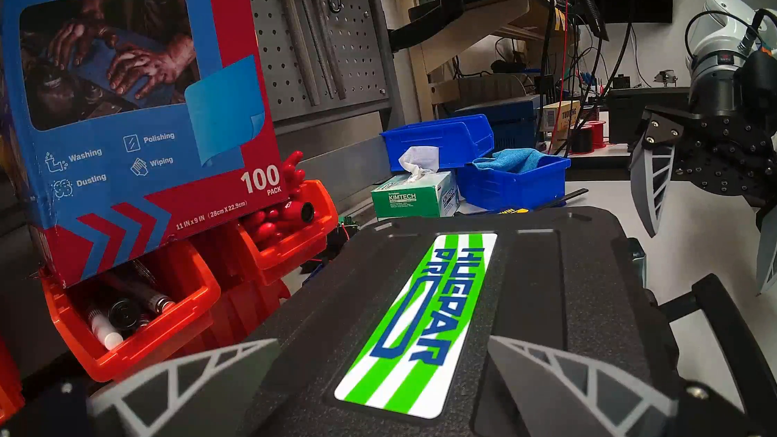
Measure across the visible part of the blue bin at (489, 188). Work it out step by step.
Actual span ≈ 18.3 cm
Edge pixels: (459, 192), (565, 178)
Span in the image = √((565 - 459)² + (192 - 178)²) = 107 px
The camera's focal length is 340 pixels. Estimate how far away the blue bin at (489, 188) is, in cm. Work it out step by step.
Depth = focal length × actual span / span in the image = 340 × 18.3 / 107 = 58.1 cm
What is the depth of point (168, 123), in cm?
20.3
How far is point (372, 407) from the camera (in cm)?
11.3
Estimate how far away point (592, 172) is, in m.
0.68
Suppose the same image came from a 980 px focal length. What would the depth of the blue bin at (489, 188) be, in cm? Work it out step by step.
Depth = focal length × actual span / span in the image = 980 × 18.3 / 107 = 167.6 cm
